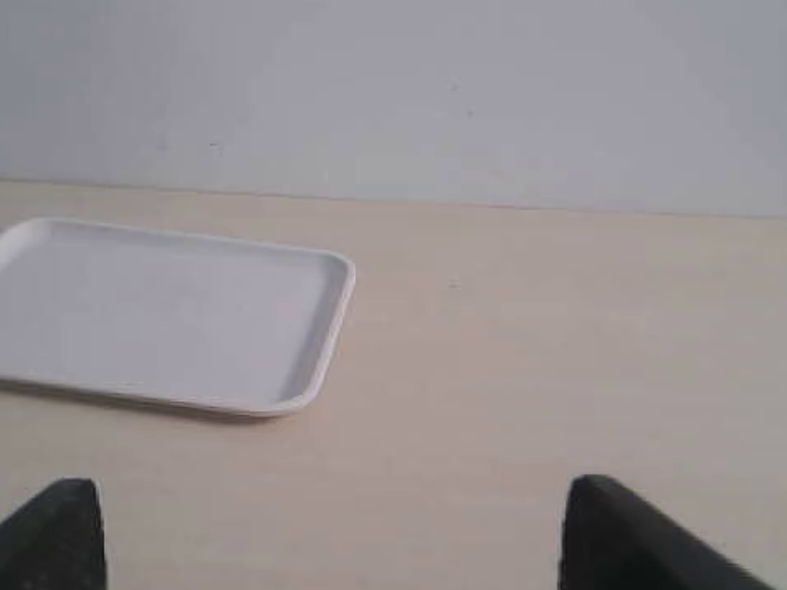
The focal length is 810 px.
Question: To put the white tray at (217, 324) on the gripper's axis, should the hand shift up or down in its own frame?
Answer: down

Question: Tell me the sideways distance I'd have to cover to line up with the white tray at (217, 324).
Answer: left: 0.067 metres

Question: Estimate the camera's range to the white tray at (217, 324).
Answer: 0.517 metres

